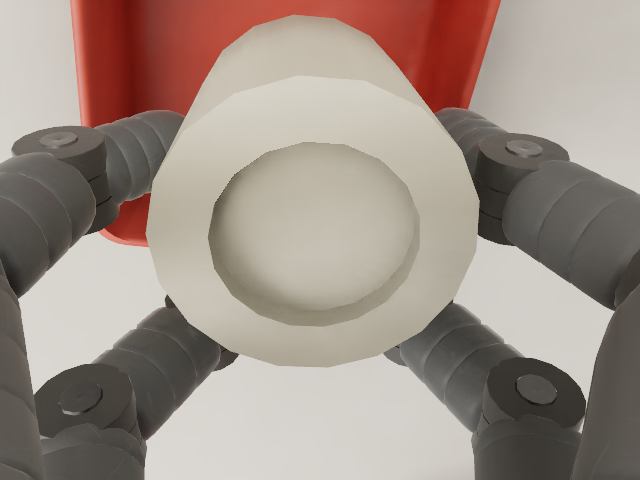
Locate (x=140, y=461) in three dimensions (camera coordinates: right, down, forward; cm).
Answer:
(-3.1, 3.8, 9.7)

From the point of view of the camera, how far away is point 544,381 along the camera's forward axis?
0.339 ft

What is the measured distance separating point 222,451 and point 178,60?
0.208m

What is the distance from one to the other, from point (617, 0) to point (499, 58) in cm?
4.0

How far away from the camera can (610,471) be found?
50 mm

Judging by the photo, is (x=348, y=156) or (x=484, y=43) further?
(x=484, y=43)

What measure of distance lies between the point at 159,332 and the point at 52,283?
14.3 cm

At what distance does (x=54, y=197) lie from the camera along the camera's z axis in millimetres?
92

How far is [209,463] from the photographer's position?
1.000 feet

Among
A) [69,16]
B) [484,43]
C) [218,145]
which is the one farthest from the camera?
[69,16]

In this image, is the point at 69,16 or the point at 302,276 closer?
the point at 302,276

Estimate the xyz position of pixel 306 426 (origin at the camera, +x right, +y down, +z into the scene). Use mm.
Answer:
(-7, 97, 292)

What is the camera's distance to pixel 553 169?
9.5cm

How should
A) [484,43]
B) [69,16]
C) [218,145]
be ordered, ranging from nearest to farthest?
[218,145] → [484,43] → [69,16]

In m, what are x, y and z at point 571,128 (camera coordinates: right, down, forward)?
(0.093, -0.041, 0.206)

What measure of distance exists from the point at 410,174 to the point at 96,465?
0.067 m

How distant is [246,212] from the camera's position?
97 millimetres

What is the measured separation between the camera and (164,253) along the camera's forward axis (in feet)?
0.309

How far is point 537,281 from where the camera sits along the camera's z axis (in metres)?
0.246

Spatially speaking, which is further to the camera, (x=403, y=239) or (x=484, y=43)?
(x=484, y=43)

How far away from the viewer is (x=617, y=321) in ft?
0.228

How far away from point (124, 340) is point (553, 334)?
8.43 inches

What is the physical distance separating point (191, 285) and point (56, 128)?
42 millimetres
